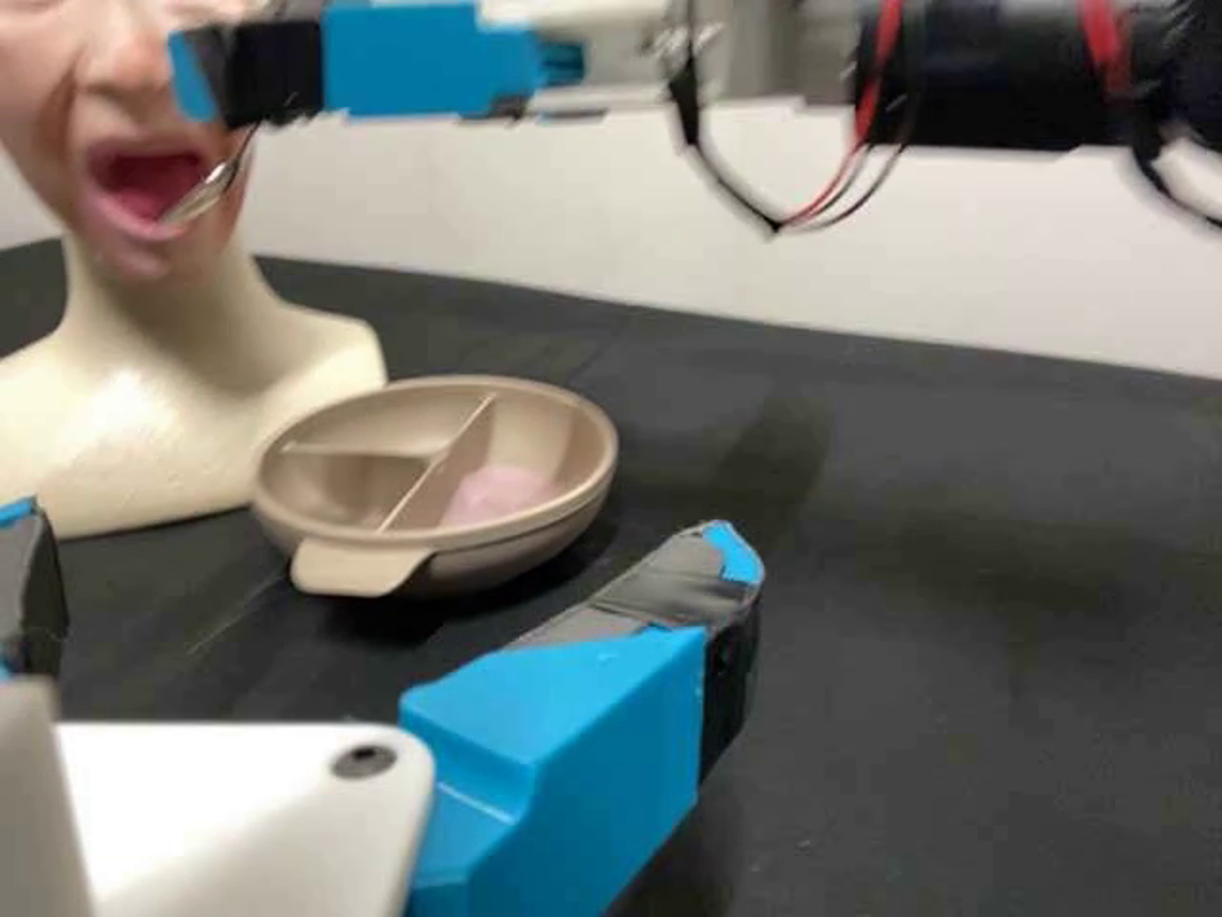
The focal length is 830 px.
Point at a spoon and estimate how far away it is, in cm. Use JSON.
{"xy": [216, 176], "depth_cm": 36.8}
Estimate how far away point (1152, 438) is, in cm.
48.8
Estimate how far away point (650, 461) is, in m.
0.487
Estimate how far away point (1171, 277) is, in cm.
56.3
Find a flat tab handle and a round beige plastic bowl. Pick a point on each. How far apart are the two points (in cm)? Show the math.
Flat tab handle: at (354, 562), depth ≈ 33.2 cm
Round beige plastic bowl: at (518, 545), depth ≈ 35.3 cm
Difference across the image ≈ 6.3 cm
Depth difference = 35.3 − 33.2 = 2.1 cm
Total distance = √(difference across the image² + depth difference²) = √(6.3² + 2.1²) = 6.6 cm
